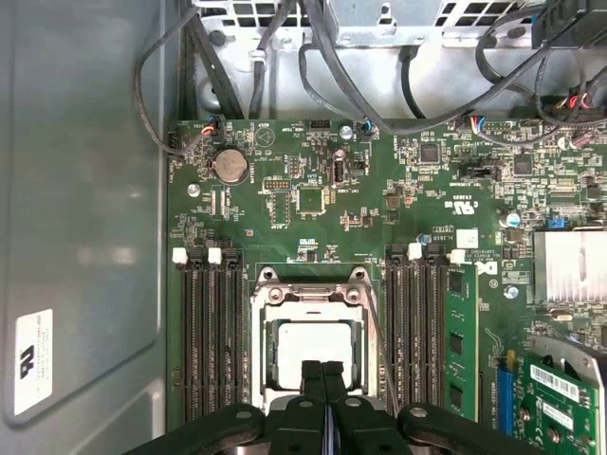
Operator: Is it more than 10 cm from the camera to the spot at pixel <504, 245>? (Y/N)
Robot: Y
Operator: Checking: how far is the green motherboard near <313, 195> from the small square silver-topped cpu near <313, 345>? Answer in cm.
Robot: 9.0 cm
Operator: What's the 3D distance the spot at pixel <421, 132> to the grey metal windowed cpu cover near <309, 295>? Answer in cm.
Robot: 12.2 cm
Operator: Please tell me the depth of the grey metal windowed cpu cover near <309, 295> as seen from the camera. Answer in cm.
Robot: 22.4 cm
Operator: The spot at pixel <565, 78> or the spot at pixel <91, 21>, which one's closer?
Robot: the spot at pixel <91, 21>
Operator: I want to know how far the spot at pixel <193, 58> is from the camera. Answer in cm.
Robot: 25.0 cm
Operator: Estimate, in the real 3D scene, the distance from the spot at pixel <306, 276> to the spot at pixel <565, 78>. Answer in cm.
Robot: 21.5 cm
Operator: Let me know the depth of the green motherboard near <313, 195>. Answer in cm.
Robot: 23.2 cm
